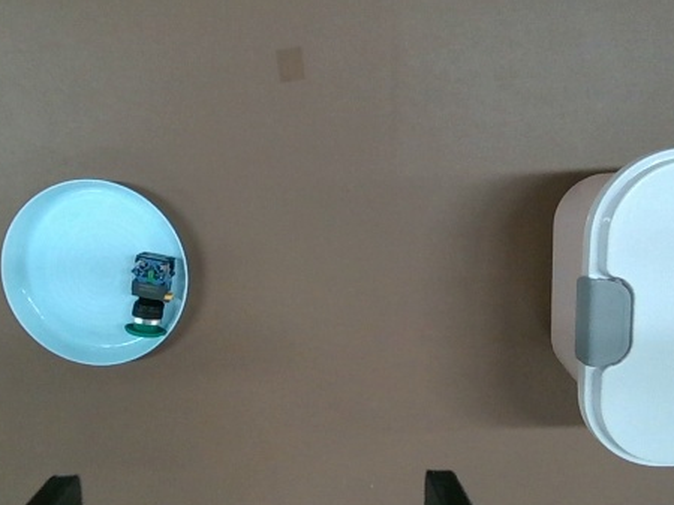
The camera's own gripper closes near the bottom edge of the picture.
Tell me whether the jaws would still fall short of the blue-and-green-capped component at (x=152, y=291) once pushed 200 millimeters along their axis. Yes.
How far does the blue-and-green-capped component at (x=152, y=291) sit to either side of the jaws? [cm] Left 12.5 centimeters.
